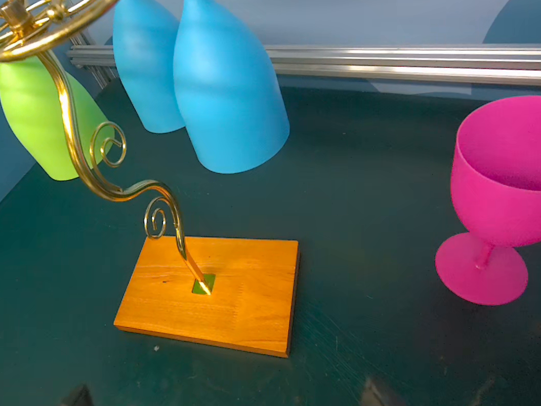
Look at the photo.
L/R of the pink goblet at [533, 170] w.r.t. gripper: right
